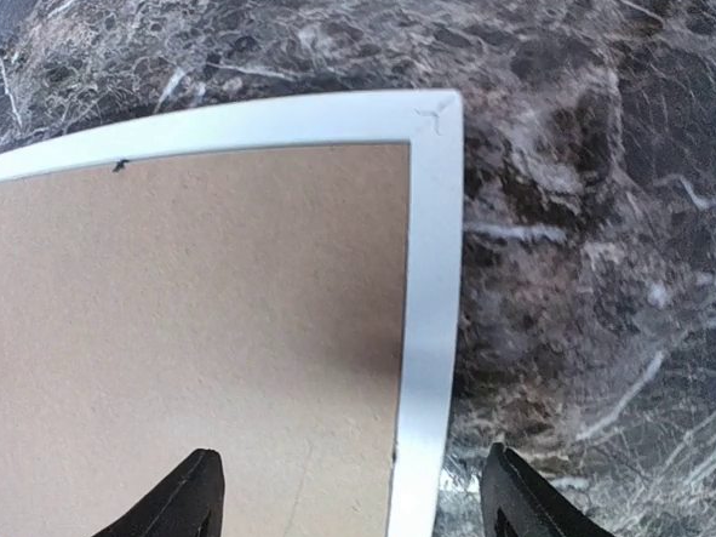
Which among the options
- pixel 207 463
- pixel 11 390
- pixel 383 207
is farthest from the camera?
pixel 11 390

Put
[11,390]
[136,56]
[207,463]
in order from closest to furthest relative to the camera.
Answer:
1. [207,463]
2. [136,56]
3. [11,390]

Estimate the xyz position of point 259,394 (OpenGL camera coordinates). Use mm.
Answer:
(-34, -44, -139)

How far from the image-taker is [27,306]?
173 millimetres

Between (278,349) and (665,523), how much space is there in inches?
6.62

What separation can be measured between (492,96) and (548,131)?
0.022 m

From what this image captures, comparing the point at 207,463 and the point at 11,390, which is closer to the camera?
the point at 207,463

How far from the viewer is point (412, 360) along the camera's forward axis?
0.124 meters

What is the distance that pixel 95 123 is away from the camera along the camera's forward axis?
0.167 m

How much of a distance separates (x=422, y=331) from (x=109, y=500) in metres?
0.184

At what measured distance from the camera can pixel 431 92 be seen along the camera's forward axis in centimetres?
11.9

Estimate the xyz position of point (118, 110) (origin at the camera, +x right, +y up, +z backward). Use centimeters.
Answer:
(-11.2, 7.3, -16.2)

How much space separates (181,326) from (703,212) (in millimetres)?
193

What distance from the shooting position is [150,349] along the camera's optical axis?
0.150 metres

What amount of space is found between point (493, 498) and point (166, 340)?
0.416 ft

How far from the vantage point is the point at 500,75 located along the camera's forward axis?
0.402ft

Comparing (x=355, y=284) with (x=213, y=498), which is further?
(x=355, y=284)

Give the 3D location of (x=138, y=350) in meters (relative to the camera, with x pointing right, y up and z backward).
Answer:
(-0.090, -0.034, -0.152)

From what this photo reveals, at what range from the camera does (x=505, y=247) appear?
0.126 meters

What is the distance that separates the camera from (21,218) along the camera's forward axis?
0.567 ft

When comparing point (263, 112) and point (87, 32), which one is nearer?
point (263, 112)

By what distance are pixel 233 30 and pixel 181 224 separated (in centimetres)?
8.2

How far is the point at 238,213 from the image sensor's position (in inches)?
5.45
